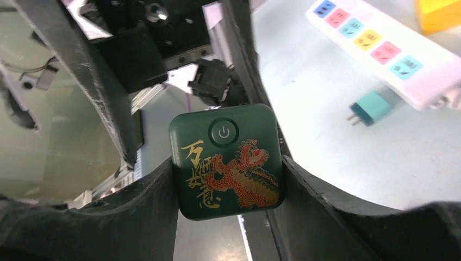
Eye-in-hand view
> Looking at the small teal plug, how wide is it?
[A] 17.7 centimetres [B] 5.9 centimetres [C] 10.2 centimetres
[B]
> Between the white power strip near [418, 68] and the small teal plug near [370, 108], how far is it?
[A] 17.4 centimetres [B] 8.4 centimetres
[B]
